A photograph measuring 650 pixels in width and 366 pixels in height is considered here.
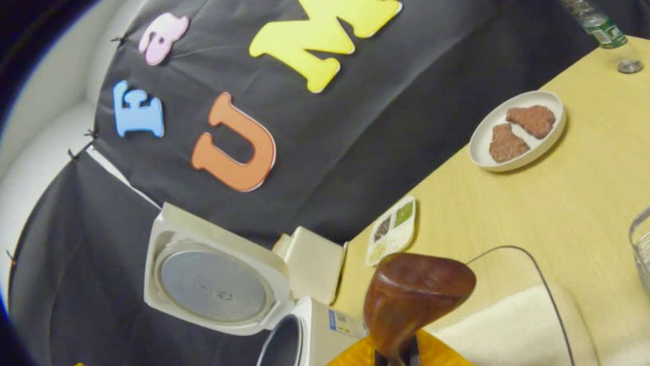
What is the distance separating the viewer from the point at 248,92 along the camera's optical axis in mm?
777

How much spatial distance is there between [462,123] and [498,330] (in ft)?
1.844

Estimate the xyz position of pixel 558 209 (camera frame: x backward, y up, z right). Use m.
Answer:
(-0.245, -0.026, 0.282)

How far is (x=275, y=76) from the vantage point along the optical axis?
73.4 centimetres

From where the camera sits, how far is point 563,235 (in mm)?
217

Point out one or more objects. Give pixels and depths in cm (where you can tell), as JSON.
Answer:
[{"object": "dark wooden spoon", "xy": [414, 301], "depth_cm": 7.3}, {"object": "table", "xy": [637, 144]}, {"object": "bottle", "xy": [595, 20]}, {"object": "rice cooker", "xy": [301, 348]}]

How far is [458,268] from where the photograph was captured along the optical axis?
0.250 feet

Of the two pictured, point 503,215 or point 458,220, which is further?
point 458,220

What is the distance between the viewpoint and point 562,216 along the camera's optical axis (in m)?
0.233

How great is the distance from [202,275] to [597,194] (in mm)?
545

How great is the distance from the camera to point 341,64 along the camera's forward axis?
2.160ft

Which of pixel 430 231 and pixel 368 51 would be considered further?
pixel 368 51

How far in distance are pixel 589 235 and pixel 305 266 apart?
603 mm

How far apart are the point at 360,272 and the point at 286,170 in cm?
41.2

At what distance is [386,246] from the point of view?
0.578 m

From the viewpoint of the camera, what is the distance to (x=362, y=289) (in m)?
0.565

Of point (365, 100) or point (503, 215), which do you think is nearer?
point (503, 215)

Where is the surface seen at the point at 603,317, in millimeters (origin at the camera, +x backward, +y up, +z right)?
(-113, -124, 235)
